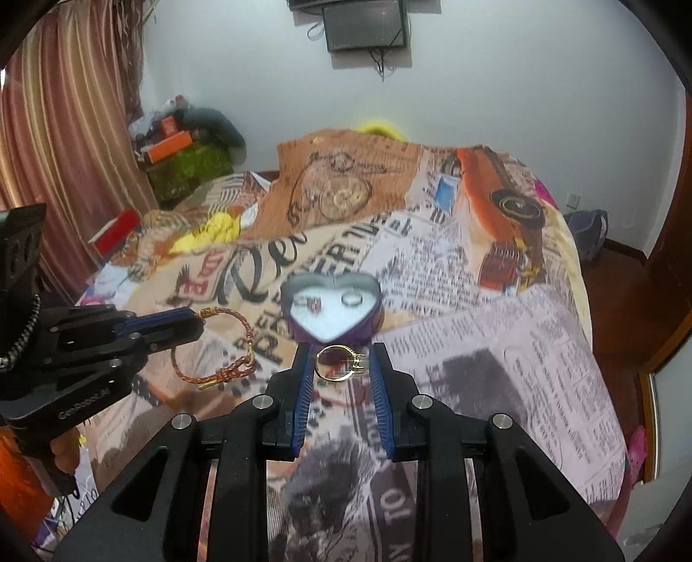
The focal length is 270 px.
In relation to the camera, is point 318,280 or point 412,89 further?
point 412,89

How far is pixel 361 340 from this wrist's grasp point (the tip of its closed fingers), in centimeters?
11.9

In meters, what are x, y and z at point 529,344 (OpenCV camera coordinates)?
(0.192, 0.059, 0.213)

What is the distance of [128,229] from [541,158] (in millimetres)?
2120

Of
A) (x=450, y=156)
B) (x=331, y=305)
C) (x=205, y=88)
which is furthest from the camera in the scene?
(x=205, y=88)

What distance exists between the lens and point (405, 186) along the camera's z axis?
1.771ft

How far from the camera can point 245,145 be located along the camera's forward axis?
155.8 cm

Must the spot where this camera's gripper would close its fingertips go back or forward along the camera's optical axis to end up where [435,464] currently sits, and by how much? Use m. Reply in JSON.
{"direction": "back", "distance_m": 0.078}

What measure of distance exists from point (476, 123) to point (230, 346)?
1.451m

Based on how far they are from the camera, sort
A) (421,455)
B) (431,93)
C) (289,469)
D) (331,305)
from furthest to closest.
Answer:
(431,93), (331,305), (289,469), (421,455)

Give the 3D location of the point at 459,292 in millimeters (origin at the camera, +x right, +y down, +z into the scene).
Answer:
(141, 8, 285)

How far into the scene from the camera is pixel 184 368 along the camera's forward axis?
238 mm

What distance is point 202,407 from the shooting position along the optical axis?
19.2cm

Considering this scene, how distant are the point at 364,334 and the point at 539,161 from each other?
150.7cm

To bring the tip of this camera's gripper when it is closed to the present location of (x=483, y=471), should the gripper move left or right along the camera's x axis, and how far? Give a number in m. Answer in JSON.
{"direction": "right", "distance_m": 0.042}

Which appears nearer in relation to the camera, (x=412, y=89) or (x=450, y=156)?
(x=450, y=156)

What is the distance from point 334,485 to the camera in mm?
140

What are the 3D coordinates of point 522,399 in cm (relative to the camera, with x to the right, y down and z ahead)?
(15.8, 9.7, 17.1)

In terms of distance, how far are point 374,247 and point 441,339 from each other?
159 mm

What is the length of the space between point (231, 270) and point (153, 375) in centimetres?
18.4

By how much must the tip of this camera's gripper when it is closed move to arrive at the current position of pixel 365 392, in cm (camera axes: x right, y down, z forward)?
(2.3, 5.3, 8.1)

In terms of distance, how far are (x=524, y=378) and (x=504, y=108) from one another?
139.3 cm

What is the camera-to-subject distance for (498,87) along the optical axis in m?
0.855

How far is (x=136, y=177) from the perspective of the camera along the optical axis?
4.402 feet

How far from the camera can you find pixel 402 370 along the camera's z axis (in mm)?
222

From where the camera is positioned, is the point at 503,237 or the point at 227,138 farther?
the point at 227,138

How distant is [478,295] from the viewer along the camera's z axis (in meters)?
0.279
